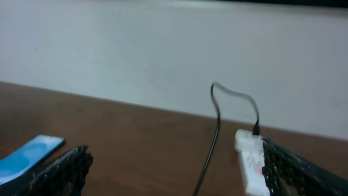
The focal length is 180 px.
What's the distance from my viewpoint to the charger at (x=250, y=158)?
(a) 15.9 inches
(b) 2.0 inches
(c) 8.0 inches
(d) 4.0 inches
(a) 15.9 inches
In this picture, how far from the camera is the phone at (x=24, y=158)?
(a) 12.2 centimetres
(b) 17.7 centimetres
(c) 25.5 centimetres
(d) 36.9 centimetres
(d) 36.9 centimetres
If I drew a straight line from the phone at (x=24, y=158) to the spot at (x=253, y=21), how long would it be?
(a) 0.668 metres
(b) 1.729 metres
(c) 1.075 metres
(a) 0.668 metres
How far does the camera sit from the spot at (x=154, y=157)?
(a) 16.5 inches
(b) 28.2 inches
(a) 16.5 inches
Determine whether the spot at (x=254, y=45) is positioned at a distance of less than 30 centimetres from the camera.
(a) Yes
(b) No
(b) No
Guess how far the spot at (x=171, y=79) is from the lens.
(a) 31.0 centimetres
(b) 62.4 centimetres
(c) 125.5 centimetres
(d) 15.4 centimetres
(b) 62.4 centimetres
